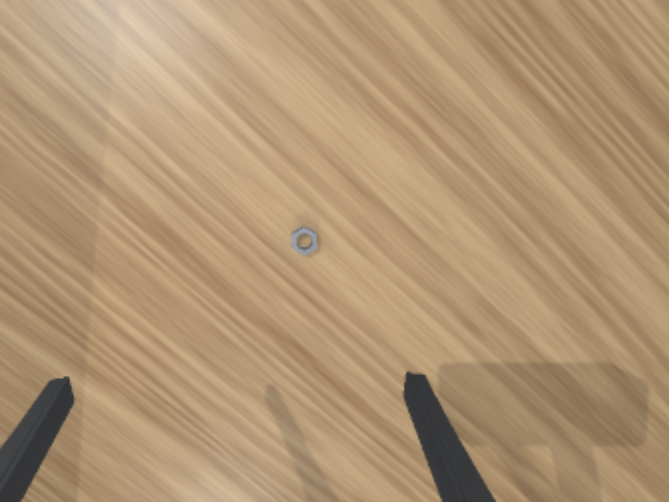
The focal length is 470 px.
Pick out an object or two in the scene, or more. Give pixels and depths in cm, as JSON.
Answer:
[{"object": "nut", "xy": [311, 246], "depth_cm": 24.2}]

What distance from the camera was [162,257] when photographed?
24.0 cm

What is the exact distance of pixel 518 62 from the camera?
243 millimetres

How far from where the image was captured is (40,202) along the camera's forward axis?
0.743ft

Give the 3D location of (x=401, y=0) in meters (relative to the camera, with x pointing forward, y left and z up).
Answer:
(0.230, -0.029, 0.120)

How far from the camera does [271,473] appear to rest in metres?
0.273

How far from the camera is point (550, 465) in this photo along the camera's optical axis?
292mm

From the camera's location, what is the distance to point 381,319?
262 millimetres

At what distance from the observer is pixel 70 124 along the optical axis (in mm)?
221

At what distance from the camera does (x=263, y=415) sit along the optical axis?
0.265 m

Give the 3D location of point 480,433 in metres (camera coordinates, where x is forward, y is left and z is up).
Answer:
(0.283, -0.080, -0.105)
